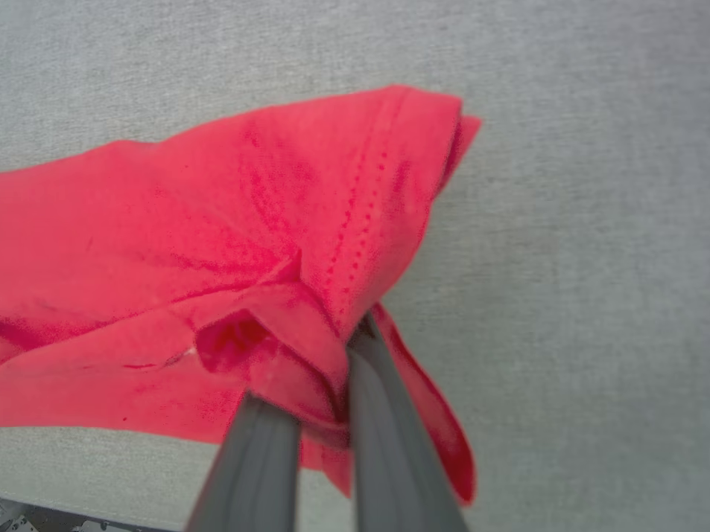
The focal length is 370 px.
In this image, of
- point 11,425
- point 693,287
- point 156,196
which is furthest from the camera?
point 11,425

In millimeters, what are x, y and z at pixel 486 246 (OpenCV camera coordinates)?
(52, -8, 151)

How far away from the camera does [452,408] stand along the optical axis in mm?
152

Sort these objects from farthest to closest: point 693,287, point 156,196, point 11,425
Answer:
1. point 11,425
2. point 156,196
3. point 693,287

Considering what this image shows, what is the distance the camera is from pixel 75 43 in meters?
0.183

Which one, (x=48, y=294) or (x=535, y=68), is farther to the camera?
(x=48, y=294)

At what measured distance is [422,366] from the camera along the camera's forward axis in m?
0.153

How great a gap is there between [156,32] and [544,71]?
18.6cm

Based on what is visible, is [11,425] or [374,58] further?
[11,425]

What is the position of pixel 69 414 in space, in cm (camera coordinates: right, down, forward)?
(-15.3, 8.0, 17.8)

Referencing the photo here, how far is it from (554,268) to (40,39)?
0.297 m

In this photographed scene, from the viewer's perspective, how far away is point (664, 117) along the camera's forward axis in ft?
0.478

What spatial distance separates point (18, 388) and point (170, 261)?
0.400 feet

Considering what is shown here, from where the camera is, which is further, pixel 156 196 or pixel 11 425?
pixel 11 425

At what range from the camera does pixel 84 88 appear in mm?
178

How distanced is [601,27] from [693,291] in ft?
0.360

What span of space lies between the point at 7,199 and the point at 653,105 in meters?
0.310

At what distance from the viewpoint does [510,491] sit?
0.151m

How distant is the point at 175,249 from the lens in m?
0.165

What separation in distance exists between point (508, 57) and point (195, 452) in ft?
0.746

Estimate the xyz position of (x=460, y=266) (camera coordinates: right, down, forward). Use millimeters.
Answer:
(42, 0, 152)

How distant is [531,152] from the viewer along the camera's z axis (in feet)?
0.493

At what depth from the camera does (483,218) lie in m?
0.151
